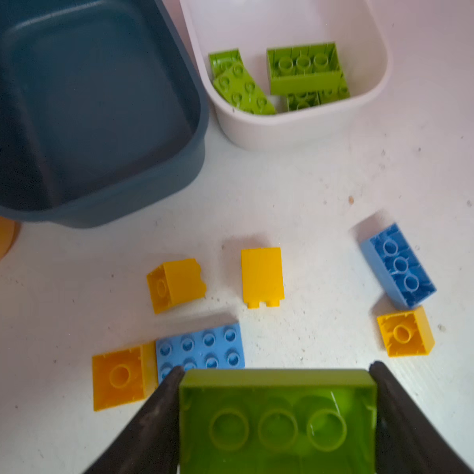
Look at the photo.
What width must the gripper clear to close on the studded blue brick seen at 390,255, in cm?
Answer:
3.7 cm
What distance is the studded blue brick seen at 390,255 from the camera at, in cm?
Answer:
22.9 cm
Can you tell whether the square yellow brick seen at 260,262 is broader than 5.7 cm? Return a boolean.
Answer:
False
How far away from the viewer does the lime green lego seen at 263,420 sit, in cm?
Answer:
7.9 cm
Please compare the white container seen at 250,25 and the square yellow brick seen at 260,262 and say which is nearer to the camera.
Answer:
The square yellow brick
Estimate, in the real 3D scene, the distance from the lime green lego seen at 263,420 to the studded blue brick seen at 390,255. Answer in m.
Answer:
0.187 m
